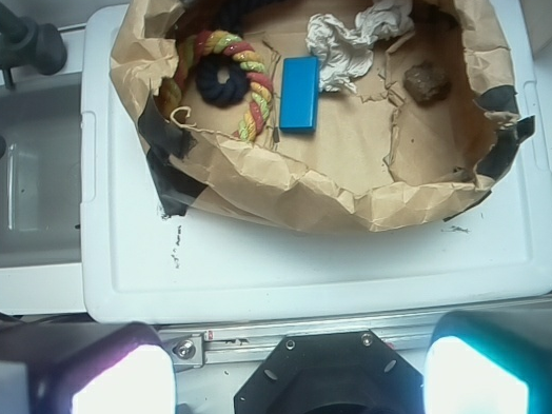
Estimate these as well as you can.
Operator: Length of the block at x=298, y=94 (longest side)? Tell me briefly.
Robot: Around 65 millimetres long.
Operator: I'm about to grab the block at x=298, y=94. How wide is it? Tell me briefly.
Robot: Close to 30 millimetres.
